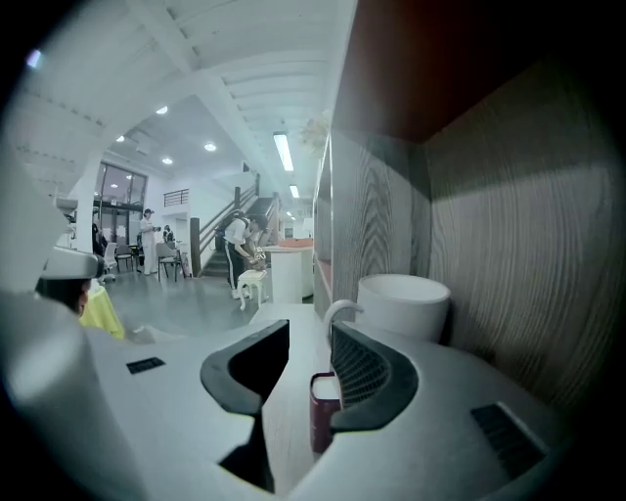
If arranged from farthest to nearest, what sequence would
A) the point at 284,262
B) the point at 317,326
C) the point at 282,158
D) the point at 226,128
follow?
the point at 282,158 → the point at 226,128 → the point at 284,262 → the point at 317,326

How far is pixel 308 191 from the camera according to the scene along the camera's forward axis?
368.5 cm

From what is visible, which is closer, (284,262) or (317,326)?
(317,326)

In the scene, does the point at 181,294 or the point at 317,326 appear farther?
the point at 181,294

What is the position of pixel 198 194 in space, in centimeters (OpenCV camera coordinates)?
(-269.1, -128.5, 282.5)

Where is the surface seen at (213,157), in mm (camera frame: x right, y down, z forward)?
(-2169, -2010, 2555)

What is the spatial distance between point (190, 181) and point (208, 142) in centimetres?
119.7

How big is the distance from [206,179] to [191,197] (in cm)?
58.5

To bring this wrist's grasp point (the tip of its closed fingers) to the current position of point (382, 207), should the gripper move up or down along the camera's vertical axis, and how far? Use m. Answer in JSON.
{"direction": "up", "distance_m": 0.102}

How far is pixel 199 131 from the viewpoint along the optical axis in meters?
1.722

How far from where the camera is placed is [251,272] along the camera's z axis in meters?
1.828

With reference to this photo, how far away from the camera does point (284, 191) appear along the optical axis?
360.9 centimetres

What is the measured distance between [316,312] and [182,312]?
1.913 meters

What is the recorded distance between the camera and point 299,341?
1.774 feet

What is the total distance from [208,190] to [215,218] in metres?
0.717

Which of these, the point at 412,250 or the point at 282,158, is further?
the point at 282,158

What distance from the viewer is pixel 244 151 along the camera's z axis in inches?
90.76

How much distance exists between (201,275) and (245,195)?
2.213 meters

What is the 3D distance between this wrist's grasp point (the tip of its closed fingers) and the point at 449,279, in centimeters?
16.6

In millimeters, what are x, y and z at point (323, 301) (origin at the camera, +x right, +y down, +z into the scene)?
(56, 299, 811)

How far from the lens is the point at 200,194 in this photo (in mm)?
2860

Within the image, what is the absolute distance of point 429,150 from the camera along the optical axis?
143 millimetres

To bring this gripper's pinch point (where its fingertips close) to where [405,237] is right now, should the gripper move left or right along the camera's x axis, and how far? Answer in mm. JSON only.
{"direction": "right", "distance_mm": 122}

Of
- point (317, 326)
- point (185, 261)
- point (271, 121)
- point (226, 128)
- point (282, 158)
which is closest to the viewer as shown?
point (317, 326)

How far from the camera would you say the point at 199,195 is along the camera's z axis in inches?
112.05

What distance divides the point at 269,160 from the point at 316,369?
12.259 feet

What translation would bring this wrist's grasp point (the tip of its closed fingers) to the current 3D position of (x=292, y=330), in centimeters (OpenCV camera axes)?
(-8.6, 31.9, 51.8)
